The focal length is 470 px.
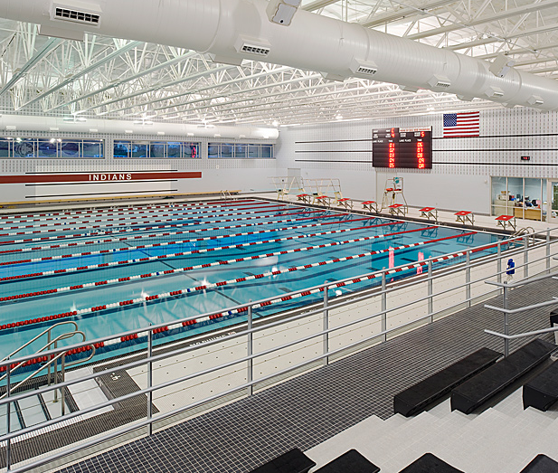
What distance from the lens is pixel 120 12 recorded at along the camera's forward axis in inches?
174

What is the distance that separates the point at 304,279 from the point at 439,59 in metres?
5.81

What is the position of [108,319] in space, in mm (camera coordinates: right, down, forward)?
(-3122, 1521, 8601)

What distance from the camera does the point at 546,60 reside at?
9800mm

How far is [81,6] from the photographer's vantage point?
162 inches

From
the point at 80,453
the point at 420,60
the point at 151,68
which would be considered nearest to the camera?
the point at 80,453

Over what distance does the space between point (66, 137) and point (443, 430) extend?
2560 cm

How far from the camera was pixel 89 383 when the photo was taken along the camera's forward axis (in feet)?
18.3

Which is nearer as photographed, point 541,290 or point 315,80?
point 541,290

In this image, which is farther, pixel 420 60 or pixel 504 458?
pixel 420 60

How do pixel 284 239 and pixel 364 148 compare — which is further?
pixel 364 148

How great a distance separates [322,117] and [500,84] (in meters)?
16.9

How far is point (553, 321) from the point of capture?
5.40m

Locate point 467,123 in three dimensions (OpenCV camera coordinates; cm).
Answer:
(838, -504, 2071)

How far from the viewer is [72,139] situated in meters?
25.5

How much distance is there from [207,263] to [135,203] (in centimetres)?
1496

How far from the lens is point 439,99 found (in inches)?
674

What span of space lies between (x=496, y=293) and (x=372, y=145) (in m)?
19.4

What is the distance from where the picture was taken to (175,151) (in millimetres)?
29269

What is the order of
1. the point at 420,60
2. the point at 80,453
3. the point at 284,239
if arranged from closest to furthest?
1. the point at 80,453
2. the point at 420,60
3. the point at 284,239

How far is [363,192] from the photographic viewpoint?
2668 centimetres

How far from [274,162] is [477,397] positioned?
3084 centimetres

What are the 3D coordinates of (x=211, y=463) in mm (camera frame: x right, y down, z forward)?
(-442, 1481, 3041)
